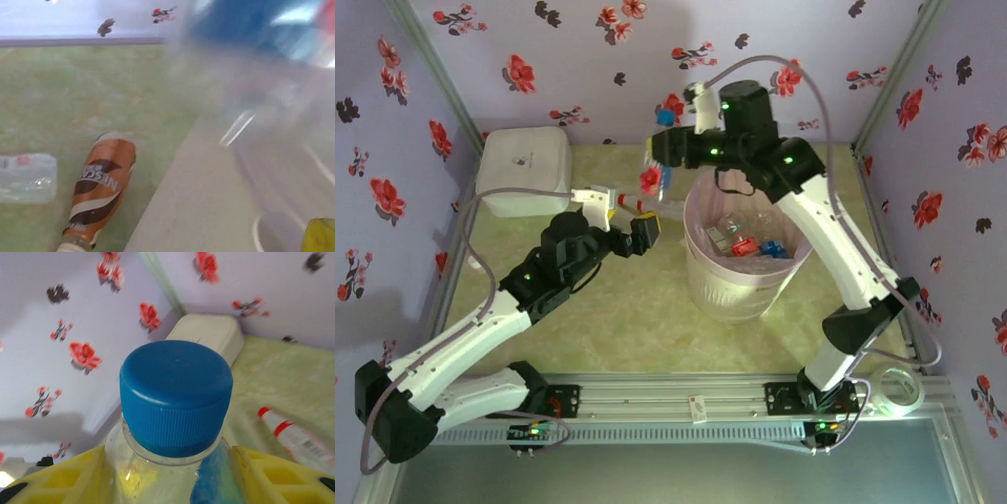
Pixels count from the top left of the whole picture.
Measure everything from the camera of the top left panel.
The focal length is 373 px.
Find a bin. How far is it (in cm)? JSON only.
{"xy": [188, 249], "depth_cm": 22.7}
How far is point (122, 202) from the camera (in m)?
0.468
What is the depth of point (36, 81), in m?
0.585
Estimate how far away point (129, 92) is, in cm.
64.2
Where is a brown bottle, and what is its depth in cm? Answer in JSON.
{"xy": [98, 193], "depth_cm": 40.3}
